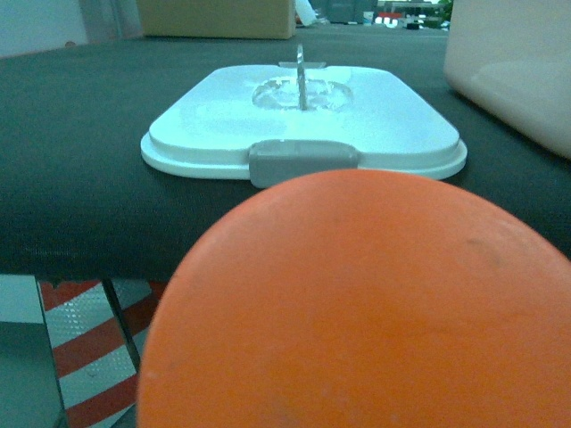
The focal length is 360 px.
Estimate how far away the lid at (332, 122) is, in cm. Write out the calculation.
Actual span ≈ 23.2 cm
Edges: (154, 122), (447, 122)
Span in pixels = 447 − 154 = 293 px
Depth = focal length × actual span / span in pixels = 360 × 23.2 / 293 = 28.5 cm
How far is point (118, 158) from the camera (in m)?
0.268
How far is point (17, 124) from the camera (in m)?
0.334
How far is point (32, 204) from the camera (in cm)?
23.2
